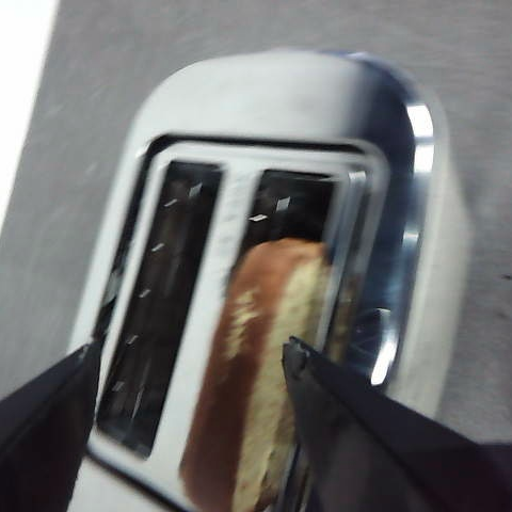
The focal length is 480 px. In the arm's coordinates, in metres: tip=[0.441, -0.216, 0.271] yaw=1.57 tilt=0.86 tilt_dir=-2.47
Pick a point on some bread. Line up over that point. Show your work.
Bread: at (266, 364)
Where the gripper would land: (231, 358)
Offset right in the picture ≈ 0.007 m
Offset up in the picture ≈ -0.002 m
Picture right, in the arm's axes = (cos(yaw), sin(yaw)) = (cos(1.57), sin(1.57)) = (0.001, 1.000)
Picture up, in the arm's axes = (-sin(yaw), cos(yaw)) = (-1.000, 0.001)
Move = offset right · picture right + offset up · picture up = 0.007 · (0.001, 1.000) + (-0.002) · (-1.000, 0.001) = (0.002, 0.007) m
Target = tip + move = (0.441, -0.216) + (0.002, 0.007) = (0.443, -0.209) m
Length of the move = √(0.002² + 0.007²) = 0.007 m
Lined up already (within 0.02 m)? 0.007 < 0.02, so yes
